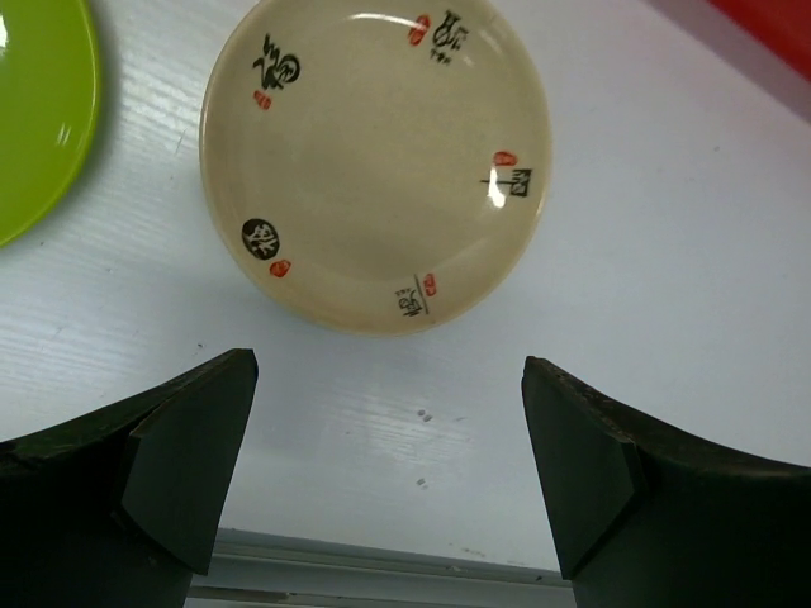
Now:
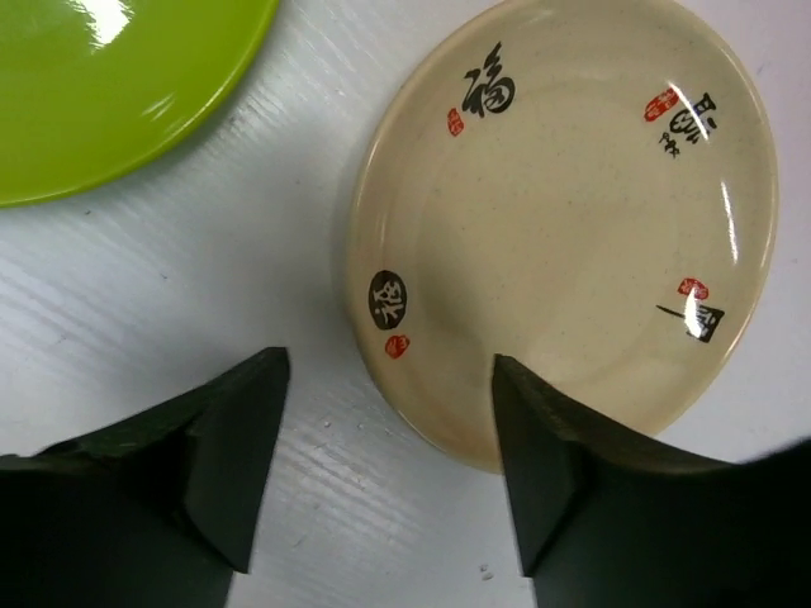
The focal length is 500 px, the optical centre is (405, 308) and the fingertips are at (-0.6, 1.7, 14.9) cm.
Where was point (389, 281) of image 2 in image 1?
[258, 226]
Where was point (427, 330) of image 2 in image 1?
[302, 251]
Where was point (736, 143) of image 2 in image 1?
[488, 39]
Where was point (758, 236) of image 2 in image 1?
[534, 103]
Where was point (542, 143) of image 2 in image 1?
[337, 90]
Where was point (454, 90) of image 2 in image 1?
[250, 78]
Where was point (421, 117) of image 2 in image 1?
[234, 105]
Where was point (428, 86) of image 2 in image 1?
[226, 84]
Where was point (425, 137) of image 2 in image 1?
[244, 118]
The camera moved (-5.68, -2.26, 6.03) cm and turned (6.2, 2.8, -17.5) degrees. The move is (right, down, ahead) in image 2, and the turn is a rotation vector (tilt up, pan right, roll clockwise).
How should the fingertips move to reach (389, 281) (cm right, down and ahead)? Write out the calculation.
Match in image 1: (258, 226)
Lens distortion: small
Corrected for the turn = (258, 226) rotated by (-6.2, -2.8, 17.5) degrees = (258, 235)
Disparity in x = 258 - 389 = -131 px
Pixels from centre = 258 - 405 = -147 px
Depth = (focal length · move right - pixels from centre · move ahead) / disparity = (500 · (-5.68) - (-147) · 6.03) / (-131) = (-2840 - (-886.41)) / (-131) = -1953.59 / (-131) = 14.9 cm
Right of the camera = (x - centre x) · depth / focal length = (389 - 405) · 14.9 / 500 = -0.5 cm
Down from the camera = (y - centre y) · depth / focal length = (281 - 308) · 14.9 / 500 = -0.8 cm
Offset = (right, down, depth) - fingertips = (-0.5, -0.8, 14.9) - (-0.6, 1.7, 14.9) = (0.1, -2.5, 0.0) cm
Would closing now pinch that exact spot? no
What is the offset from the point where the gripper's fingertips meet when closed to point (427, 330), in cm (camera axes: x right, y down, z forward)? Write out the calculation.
Match in image 1: (302, 251)
Lens distortion: small
Corrected for the turn = (302, 251) rotated by (-6.2, -2.8, 17.5) degrees = (292, 272)
Disparity in x = 292 - 427 = -135 px
Pixels from centre = 292 - 405 = -113 px
Depth = (focal length · move right - pixels from centre · move ahead) / disparity = (500 · (-5.68) - (-113) · 6.03) / (-135) = (-2840 - (-681.39)) / (-135) = -2158.61 / (-135) = 16.0 cm
Right of the camera = (x - centre x) · depth / focal length = (427 - 405) · 16.0 / 500 = 0.7 cm
Down from the camera = (y - centre y) · depth / focal length = (330 - 308) · 16.0 / 500 = 0.7 cm
Offset = (right, down, depth) - fingertips = (0.7, 0.7, 16.0) - (-0.6, 1.7, 14.9) = (1.3, -1.0, 1.1) cm
Would closing now pinch that exact spot? maybe
